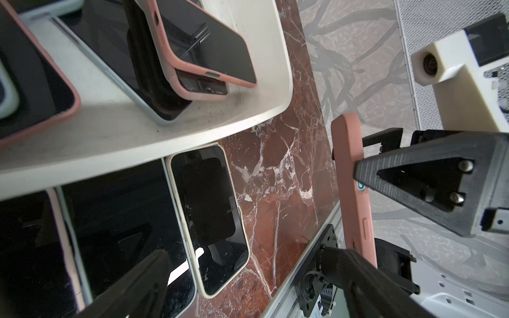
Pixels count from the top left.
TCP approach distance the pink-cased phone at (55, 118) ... 0.051 metres
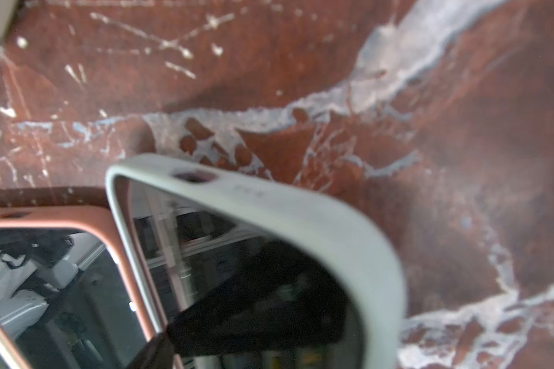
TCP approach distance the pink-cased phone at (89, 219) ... 0.006 metres
